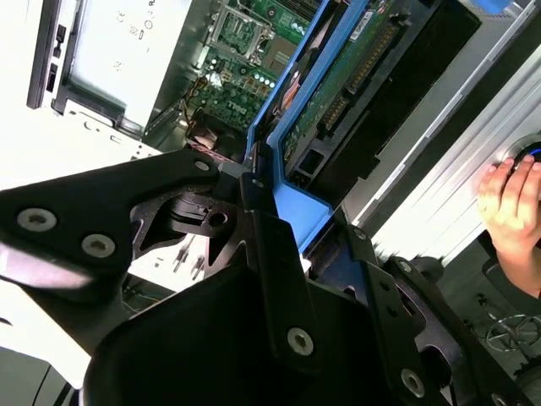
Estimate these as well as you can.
Operator: In this photo, does the spot at pixel (x=197, y=312) lie less than 11 cm from the point the shot was taken from?
Robot: yes
Operator: How far from the camera would you say the spot at pixel (x=132, y=193) is? I need it in centimetres. A rough figure will do. Use a full sentence.
Robot: The spot at pixel (x=132, y=193) has a depth from the camera of 8 cm.
Operator: Is the camera closer to the spot at pixel (x=429, y=324) than to the spot at pixel (x=50, y=379)?
Robot: yes
Operator: Depth check: is the spot at pixel (x=355, y=245) in front of the spot at pixel (x=472, y=317) from the camera's point of view?
Robot: yes
Operator: How far into the scene is the spot at pixel (x=24, y=123), counting from the camera? I need it in centimetres. A rough figure will do. Use a full sentence.
Robot: The distance from the camera to the spot at pixel (x=24, y=123) is 31 cm.
Operator: how far is the spot at pixel (x=472, y=317) from the spot at pixel (x=355, y=245) in real life
I need it in centimetres. A rough figure will do. Use a full sentence.
Robot: The actual distance between the spot at pixel (x=355, y=245) and the spot at pixel (x=472, y=317) is close to 202 cm.
